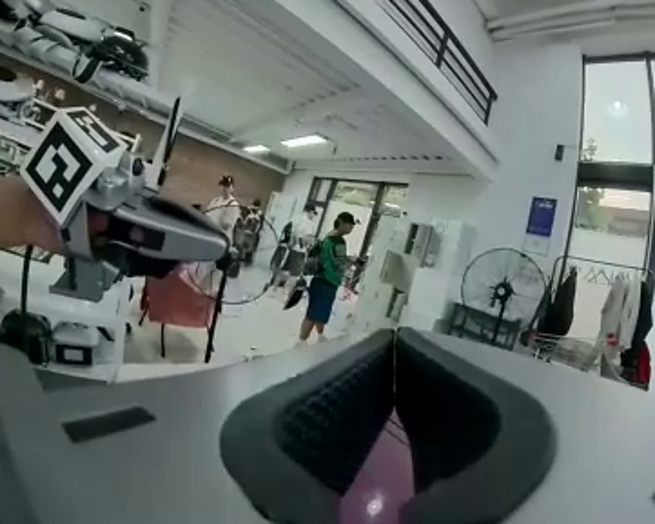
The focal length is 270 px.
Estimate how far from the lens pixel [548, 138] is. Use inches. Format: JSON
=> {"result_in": 95.7}
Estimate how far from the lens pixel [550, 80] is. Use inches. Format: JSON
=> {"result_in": 92.8}
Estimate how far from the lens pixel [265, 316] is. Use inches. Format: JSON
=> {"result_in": 158.0}
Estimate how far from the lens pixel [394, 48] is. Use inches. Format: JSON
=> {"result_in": 64.1}
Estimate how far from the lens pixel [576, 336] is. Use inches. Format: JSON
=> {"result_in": 86.9}
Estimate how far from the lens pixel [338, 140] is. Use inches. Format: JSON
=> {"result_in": 174.3}
